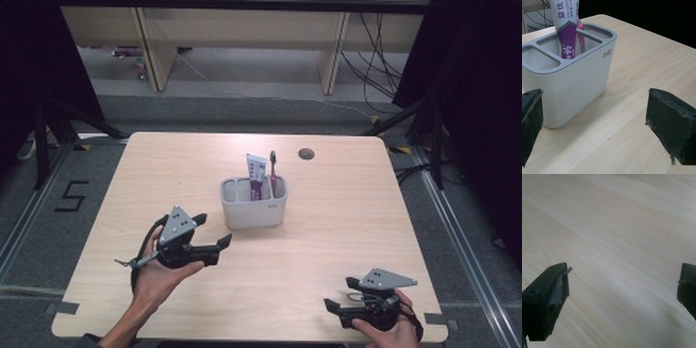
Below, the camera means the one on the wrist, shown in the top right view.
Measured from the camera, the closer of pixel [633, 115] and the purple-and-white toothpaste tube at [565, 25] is the purple-and-white toothpaste tube at [565, 25].
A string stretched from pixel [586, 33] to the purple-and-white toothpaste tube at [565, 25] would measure 4.5 centimetres.
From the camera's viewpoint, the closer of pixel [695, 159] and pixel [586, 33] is pixel [695, 159].
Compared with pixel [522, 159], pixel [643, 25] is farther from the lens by 79.0 centimetres.
